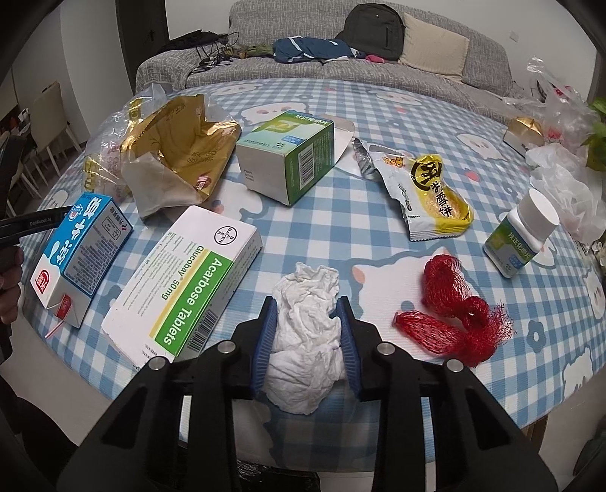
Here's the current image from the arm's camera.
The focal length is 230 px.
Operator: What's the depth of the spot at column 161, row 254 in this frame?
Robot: Roughly 13 cm.
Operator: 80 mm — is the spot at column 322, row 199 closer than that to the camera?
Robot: No.
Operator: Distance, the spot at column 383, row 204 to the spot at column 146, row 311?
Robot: Roughly 19 cm.
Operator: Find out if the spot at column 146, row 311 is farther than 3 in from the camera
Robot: Yes.
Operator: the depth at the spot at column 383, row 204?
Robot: Roughly 19 cm.
